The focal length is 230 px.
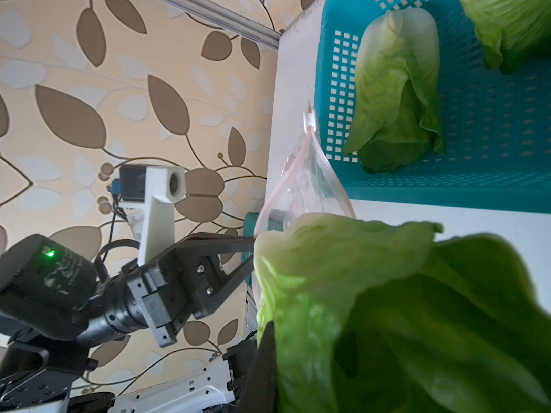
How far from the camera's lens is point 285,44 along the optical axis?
0.62 meters

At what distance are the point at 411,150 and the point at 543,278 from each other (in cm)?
15.1

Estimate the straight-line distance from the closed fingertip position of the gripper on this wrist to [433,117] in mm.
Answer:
219

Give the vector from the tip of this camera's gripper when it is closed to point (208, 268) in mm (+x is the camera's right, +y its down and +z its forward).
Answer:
(-71, 9, 140)

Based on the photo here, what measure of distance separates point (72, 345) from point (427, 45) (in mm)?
458

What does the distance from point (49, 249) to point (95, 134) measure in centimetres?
49.6

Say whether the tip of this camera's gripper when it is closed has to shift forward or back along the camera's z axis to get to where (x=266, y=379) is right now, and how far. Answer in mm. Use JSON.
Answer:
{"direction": "back", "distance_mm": 29}

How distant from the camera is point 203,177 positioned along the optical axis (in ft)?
2.29

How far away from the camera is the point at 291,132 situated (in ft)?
1.91

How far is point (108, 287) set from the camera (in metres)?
0.24

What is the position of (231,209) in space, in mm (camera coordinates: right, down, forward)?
(-139, 8, 749)

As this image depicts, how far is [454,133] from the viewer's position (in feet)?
0.82

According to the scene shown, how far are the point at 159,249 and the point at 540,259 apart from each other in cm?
34.3

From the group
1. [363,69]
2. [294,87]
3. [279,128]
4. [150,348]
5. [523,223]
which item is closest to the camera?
[523,223]

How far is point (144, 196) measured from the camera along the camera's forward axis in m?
0.21

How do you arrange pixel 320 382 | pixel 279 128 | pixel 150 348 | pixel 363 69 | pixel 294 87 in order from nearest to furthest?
pixel 320 382 → pixel 363 69 → pixel 294 87 → pixel 279 128 → pixel 150 348

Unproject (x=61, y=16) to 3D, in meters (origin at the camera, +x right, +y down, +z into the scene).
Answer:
(-0.481, -0.399, 0.527)

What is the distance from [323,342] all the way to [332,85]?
32.3 centimetres

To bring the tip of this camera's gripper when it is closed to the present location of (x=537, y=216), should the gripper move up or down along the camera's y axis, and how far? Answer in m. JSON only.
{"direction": "up", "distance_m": 0.041}

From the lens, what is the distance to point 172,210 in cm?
23.5

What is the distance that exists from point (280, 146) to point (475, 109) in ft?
1.47

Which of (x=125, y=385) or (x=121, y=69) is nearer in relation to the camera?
(x=121, y=69)

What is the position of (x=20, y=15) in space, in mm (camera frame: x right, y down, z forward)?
(-543, -378, 503)

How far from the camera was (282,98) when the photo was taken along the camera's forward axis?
0.64m

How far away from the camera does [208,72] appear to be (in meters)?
0.66

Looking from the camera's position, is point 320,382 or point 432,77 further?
point 432,77

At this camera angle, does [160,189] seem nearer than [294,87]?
Yes
